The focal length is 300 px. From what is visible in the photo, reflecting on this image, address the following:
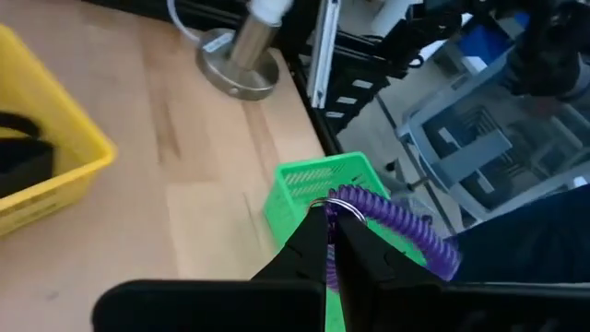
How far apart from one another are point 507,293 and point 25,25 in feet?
1.245

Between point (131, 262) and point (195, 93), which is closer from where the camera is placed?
point (131, 262)

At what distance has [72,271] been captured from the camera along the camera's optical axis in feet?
0.628

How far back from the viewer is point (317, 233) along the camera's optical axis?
0.082 metres

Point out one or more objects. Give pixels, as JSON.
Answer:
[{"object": "purple coil ring", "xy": [397, 222]}]

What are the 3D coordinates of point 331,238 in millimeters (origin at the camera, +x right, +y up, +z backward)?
(10, -21, -88)

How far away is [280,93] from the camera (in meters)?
0.391

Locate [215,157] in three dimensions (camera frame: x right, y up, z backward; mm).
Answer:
(-80, 11, -290)

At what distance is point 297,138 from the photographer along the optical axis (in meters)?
0.361

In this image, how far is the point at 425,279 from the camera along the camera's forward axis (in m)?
0.059

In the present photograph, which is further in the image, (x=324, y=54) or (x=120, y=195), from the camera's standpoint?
(x=324, y=54)

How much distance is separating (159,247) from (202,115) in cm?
14.1

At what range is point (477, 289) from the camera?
0.036 metres

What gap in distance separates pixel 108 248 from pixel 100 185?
0.050m

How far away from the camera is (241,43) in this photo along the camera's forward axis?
1.086 ft

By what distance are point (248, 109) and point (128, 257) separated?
198mm

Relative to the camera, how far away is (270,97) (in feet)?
1.231

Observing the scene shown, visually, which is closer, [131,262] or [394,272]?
[394,272]
